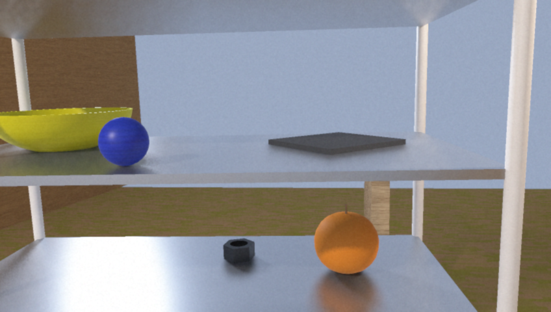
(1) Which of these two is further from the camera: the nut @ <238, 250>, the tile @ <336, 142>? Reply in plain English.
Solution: The nut lies farther out.
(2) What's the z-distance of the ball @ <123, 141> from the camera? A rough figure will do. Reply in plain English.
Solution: Estimated at 35 cm.
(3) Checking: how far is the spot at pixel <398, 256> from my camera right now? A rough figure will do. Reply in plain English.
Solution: The depth is 52 cm.
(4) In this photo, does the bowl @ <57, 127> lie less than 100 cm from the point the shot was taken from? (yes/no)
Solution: yes
